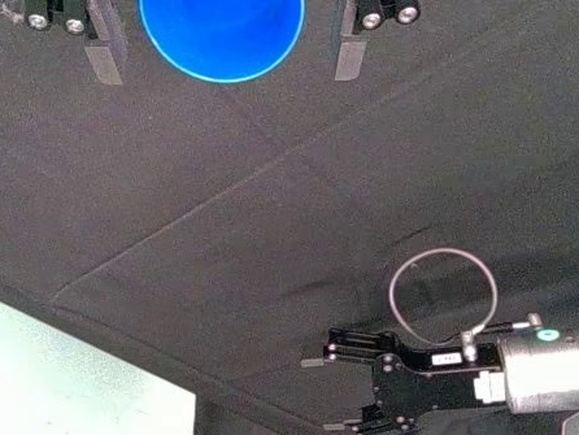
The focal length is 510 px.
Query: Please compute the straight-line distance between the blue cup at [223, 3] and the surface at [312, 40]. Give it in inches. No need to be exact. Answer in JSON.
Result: {"value_in": 3}
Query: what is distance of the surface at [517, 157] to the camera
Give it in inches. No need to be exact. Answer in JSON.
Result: {"value_in": 15}
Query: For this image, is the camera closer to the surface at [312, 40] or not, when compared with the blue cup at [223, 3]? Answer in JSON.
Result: {"value": false}
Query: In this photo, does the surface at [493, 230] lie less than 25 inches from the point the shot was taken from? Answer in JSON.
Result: {"value": true}
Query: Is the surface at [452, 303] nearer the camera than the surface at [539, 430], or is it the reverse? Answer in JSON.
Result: {"value": "surface at [452, 303]"}
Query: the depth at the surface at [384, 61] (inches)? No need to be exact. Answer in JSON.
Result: {"value_in": 13}
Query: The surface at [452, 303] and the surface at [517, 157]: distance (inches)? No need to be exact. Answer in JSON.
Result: {"value_in": 8}
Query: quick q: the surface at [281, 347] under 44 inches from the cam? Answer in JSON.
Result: {"value": true}
